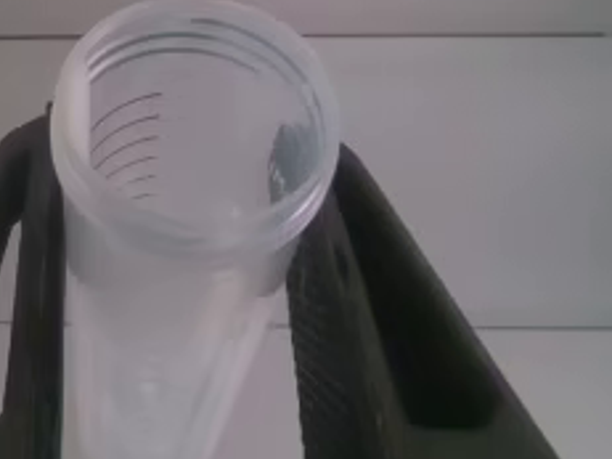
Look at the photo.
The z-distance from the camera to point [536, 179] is 125 centimeters.
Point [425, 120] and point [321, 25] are 19 centimeters apart.
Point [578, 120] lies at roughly 129 centimeters from the camera.
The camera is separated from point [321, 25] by 123 centimeters.
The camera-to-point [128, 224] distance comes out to 10 centimeters.
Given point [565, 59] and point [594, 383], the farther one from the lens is point [565, 59].
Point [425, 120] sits 124 centimeters from the camera.
